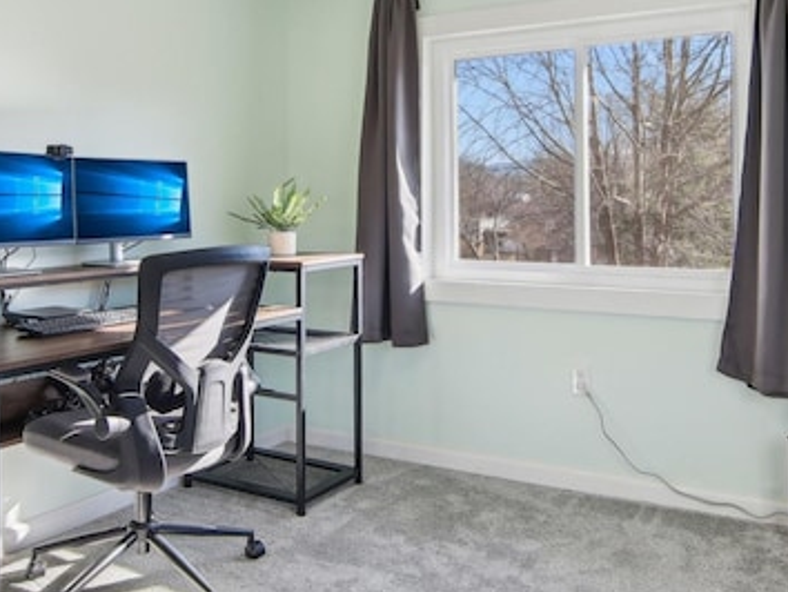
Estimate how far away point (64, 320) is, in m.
2.556
